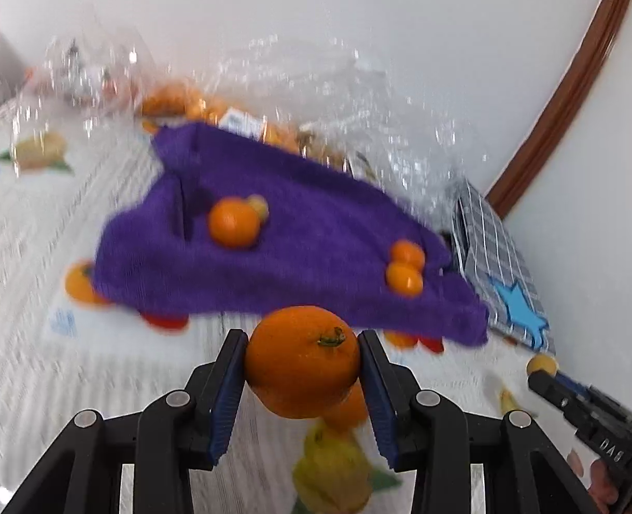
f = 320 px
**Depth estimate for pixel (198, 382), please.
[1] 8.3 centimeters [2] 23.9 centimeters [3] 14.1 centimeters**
1

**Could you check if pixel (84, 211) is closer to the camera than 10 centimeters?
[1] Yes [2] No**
2

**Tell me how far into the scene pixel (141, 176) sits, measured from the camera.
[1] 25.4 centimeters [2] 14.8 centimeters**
1

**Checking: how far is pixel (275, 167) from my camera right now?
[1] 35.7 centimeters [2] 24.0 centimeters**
1

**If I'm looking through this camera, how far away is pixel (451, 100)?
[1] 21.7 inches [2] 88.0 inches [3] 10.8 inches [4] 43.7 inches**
1

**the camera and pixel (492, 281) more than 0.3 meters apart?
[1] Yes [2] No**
1

